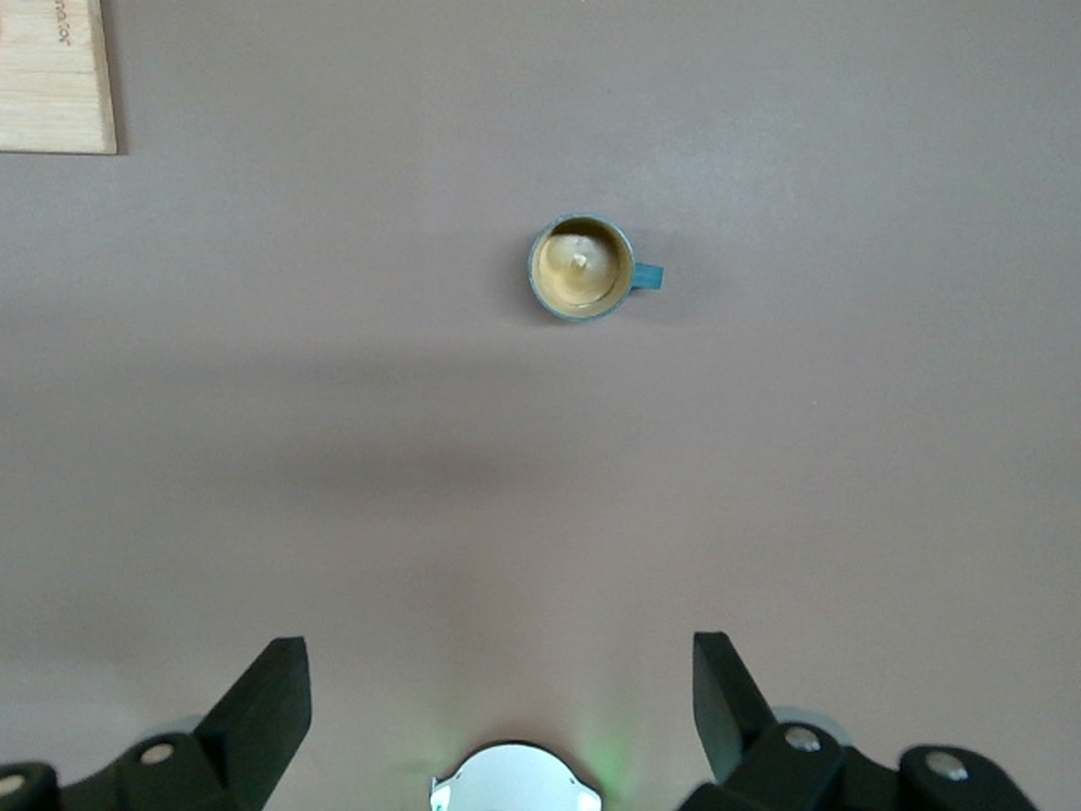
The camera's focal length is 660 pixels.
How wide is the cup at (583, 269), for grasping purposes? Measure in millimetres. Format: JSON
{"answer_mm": 89}
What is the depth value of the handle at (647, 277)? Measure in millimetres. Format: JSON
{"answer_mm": 564}
